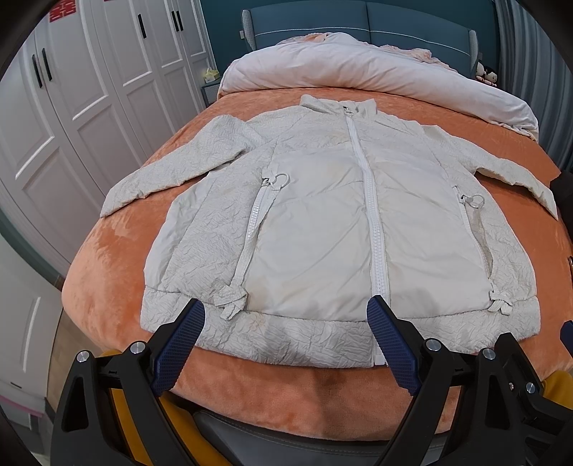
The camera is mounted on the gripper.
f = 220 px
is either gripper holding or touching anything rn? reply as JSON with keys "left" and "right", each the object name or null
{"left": null, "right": null}

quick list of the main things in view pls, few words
jacket, bed, bunched-up bedding, wardrobe, curtain, two black grippers

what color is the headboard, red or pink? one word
Blue

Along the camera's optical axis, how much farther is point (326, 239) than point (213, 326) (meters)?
0.046

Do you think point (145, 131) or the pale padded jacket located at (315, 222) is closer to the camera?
pale padded jacket located at (315, 222)

